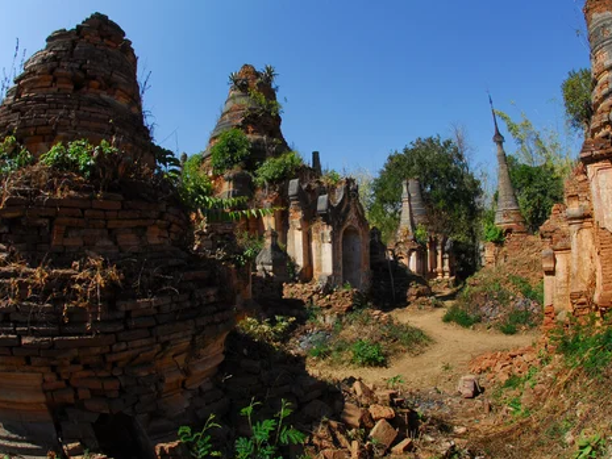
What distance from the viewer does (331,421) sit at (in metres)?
4.99

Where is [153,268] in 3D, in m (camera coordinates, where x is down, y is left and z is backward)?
(0.36, 1.39, -4.56)

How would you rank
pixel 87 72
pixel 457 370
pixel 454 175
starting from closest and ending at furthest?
pixel 87 72 < pixel 457 370 < pixel 454 175

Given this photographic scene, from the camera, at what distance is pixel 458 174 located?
36.0m

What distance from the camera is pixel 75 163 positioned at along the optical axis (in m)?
4.67

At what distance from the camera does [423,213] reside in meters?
30.3

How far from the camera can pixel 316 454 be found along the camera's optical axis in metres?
4.64

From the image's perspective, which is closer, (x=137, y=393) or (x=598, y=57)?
(x=137, y=393)

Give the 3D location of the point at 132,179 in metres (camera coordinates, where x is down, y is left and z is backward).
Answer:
(-0.48, 1.66, -4.79)

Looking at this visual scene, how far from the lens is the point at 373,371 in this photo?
36.2 feet

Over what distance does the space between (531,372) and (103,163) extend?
713cm

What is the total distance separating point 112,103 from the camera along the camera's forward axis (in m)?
5.82

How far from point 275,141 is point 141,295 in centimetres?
1841

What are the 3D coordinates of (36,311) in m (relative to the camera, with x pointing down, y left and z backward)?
(0.66, 2.19, -4.09)

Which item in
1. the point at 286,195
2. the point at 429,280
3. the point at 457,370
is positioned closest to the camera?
the point at 457,370

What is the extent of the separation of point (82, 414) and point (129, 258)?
1.38m

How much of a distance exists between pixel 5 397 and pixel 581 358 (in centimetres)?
686

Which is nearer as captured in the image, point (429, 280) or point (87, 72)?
point (87, 72)

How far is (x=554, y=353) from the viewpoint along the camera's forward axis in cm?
793

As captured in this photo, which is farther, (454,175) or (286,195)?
(454,175)

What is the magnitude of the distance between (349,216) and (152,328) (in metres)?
15.1

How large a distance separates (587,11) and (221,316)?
9.33m

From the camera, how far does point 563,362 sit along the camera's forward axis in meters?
7.21
